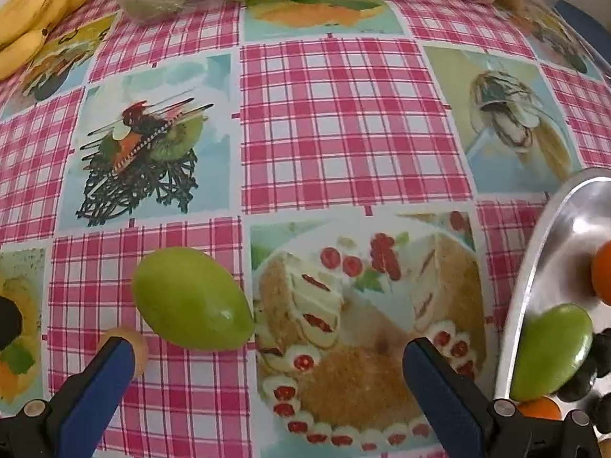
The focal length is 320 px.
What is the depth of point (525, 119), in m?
0.149
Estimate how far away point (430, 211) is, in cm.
14.4
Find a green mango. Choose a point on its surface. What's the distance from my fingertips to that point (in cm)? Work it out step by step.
Where the fingertips would meet: pixel (268, 336), depth ≈ 12.9 cm
Green mango: pixel (188, 298), depth ≈ 11.7 cm
Ahead = object depth - fingertip depth = 11.7 - 12.9 = -1.2 cm
Right of the fingertips ≈ -3.0 cm
Down from the fingertips ≈ -1.8 cm
Straight-line distance = √(ahead² + right² + down²) = √((-1.2)² + (-3.0)² + (-1.8)²) = 3.7 cm
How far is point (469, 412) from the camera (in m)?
0.063
